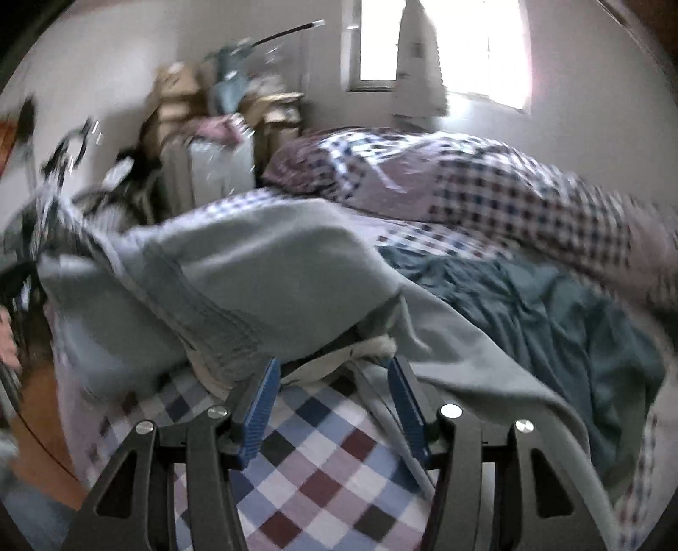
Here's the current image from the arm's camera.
Let me know the depth of the checked quilt at (487, 178). No need to be exact. Roughly 56 cm
Estimate the distance between the camera and the checked bed at (322, 471). No need to be exact. Roughly 17 cm
Depth check: which is nearer the camera, the spot at pixel (517, 384) or the teal cloth at (543, 314)? The spot at pixel (517, 384)
How much farther away does the spot at pixel (460, 189) sit than the spot at pixel (254, 353)? No need to be exact. Roughly 39 cm
